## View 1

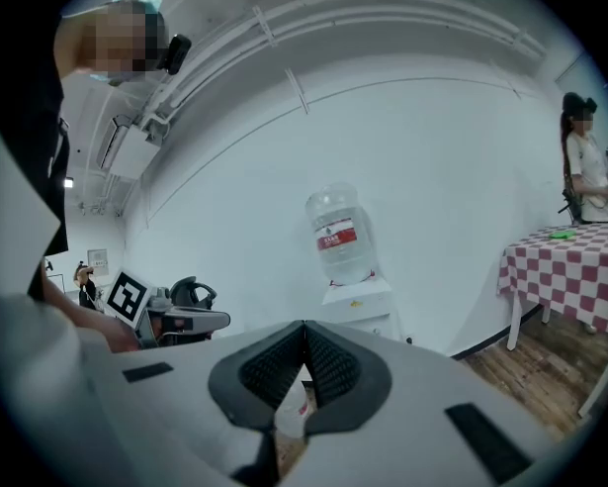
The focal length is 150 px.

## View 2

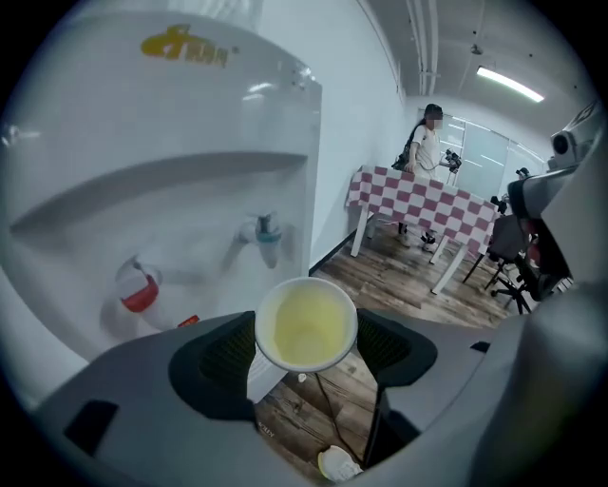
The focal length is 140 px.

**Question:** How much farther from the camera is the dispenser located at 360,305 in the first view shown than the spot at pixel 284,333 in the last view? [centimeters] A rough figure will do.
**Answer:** 45

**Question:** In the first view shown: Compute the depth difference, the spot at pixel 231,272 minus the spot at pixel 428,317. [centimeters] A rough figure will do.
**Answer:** 40

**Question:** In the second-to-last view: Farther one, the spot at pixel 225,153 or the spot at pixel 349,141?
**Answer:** spot at pixel 225,153

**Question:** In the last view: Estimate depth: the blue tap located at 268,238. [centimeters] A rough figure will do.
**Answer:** 12

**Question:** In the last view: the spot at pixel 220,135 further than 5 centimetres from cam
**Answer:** Yes

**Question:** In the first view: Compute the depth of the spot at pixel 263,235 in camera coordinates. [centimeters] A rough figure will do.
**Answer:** 97

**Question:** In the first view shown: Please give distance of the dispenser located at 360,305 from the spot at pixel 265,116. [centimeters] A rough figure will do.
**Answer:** 138

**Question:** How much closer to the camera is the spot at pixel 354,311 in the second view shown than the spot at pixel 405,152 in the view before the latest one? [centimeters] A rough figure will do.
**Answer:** 60

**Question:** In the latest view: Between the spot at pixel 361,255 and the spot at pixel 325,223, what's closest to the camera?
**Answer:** spot at pixel 325,223

